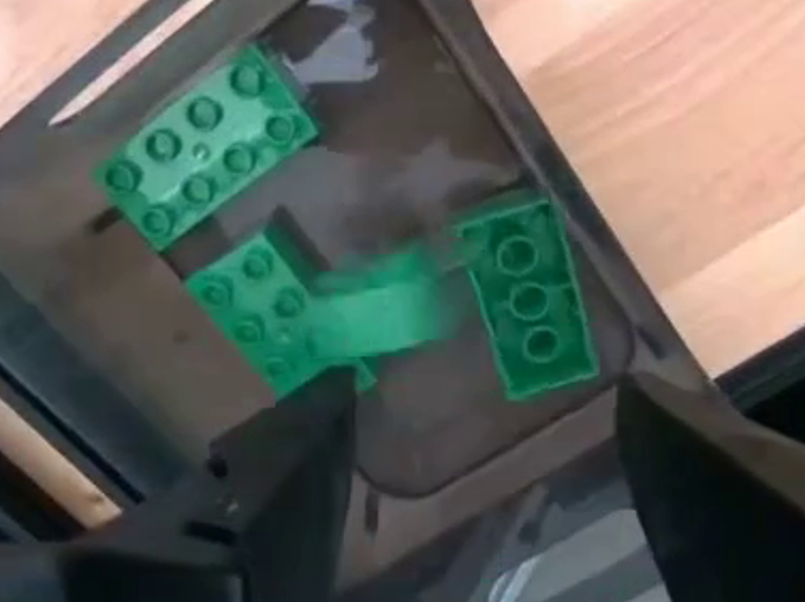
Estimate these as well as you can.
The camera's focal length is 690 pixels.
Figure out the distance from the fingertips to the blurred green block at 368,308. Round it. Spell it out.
four inches

